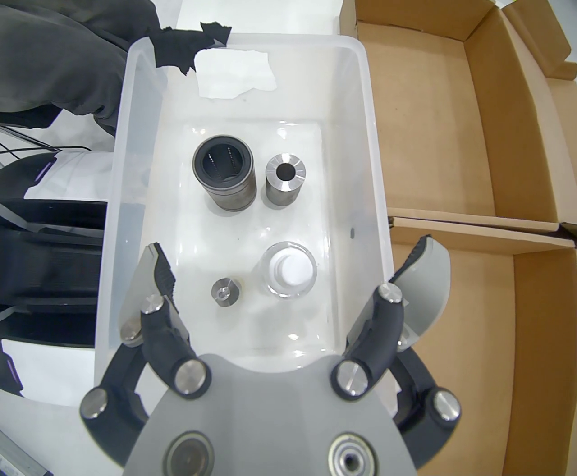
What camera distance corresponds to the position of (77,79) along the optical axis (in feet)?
1.183

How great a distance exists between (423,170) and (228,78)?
9.82 inches

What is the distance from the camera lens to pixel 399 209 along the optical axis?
185mm

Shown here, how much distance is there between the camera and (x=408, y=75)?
28.5 cm

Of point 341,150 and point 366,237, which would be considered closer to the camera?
point 366,237

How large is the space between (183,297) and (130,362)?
163 millimetres

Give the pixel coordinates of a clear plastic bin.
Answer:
(359, 135)

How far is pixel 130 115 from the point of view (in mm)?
157

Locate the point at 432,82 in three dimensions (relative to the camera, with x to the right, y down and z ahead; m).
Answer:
(0.217, -0.210, 0.286)

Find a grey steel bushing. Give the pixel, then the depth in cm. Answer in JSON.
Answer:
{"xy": [286, 177], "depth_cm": 21.4}

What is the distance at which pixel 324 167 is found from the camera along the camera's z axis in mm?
260

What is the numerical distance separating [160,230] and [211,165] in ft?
0.321

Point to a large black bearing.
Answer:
(224,173)

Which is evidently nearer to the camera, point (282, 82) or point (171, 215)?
point (282, 82)

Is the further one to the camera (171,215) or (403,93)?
(403,93)

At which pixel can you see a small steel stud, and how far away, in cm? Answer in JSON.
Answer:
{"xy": [224, 290], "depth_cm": 18.6}

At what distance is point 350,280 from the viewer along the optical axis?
205mm

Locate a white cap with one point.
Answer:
[291, 271]

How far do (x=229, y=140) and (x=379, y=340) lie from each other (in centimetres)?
18.2

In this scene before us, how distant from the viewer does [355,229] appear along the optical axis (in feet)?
0.623

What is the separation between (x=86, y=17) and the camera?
377 millimetres

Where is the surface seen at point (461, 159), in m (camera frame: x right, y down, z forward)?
(0.238, -0.093, 0.268)
